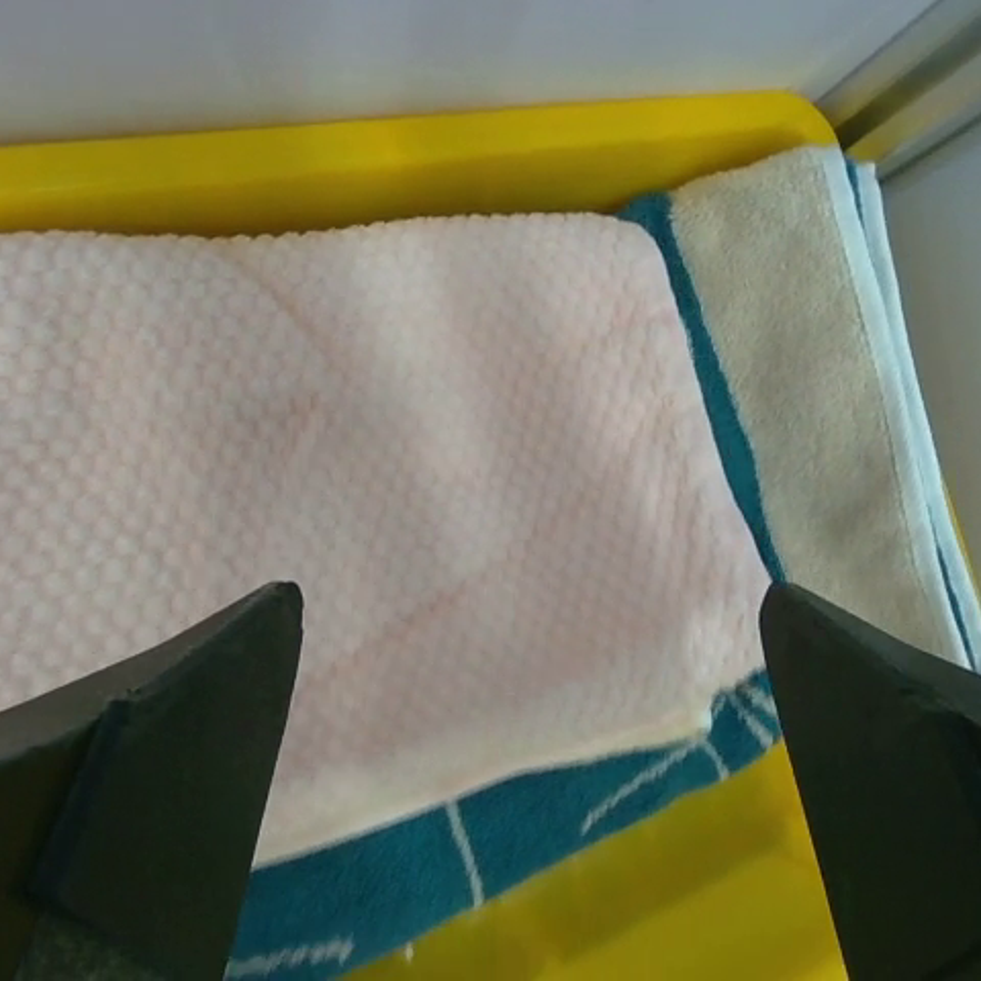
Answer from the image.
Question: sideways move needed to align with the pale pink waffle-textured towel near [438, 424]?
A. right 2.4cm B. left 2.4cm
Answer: B

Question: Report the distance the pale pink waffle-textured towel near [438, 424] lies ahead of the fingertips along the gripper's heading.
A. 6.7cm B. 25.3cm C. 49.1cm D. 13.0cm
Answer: A

